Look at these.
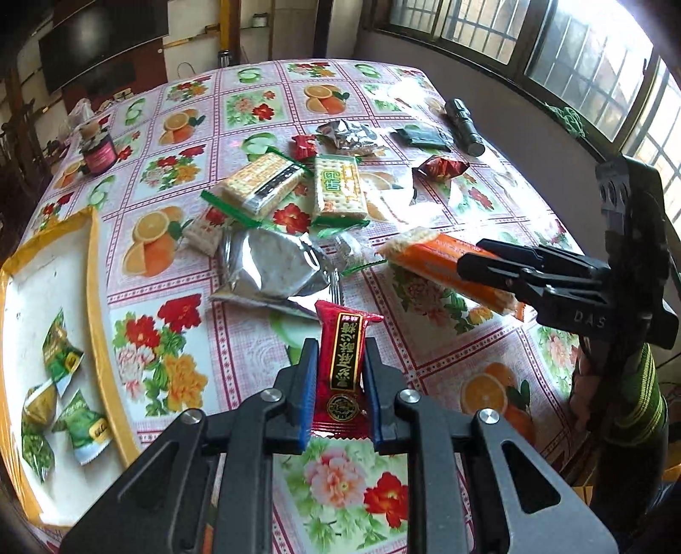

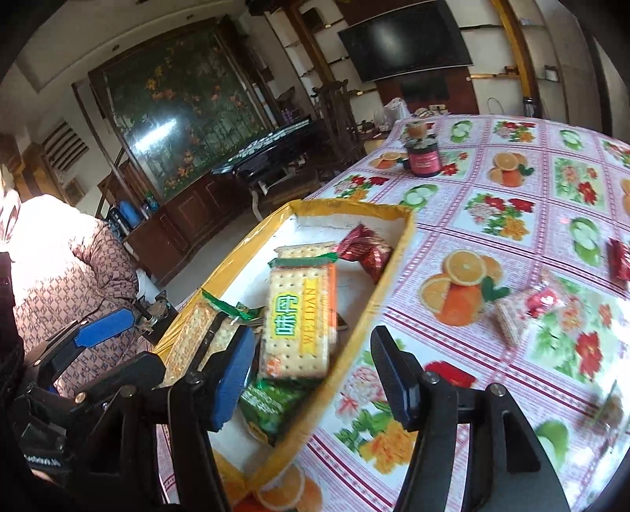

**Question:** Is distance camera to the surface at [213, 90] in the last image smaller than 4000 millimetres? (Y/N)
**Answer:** Y

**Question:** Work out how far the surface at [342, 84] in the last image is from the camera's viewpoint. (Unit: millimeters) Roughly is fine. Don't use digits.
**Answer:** one thousand two hundred eighty-seven millimetres

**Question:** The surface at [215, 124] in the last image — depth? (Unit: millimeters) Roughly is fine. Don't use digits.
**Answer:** two thousand five hundred twenty-four millimetres

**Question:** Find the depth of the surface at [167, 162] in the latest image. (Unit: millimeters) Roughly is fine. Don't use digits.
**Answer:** two thousand three hundred twenty-four millimetres

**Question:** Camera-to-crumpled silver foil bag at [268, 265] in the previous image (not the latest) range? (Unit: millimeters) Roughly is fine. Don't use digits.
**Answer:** one hundred eighty-five millimetres

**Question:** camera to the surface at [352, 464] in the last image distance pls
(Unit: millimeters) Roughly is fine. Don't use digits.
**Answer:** one hundred nineteen millimetres

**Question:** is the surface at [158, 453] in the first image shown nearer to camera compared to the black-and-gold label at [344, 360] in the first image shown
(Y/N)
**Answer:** Y

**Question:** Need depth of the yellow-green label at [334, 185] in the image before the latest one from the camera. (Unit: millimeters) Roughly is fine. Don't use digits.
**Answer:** two hundred forty-one millimetres

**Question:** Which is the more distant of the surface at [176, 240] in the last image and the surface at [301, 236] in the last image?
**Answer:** the surface at [176, 240] in the last image

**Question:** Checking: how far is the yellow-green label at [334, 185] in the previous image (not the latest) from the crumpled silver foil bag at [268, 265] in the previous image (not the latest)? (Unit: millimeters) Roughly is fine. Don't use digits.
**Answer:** one hundred eight millimetres

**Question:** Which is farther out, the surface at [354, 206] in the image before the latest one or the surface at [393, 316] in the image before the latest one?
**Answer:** the surface at [354, 206] in the image before the latest one

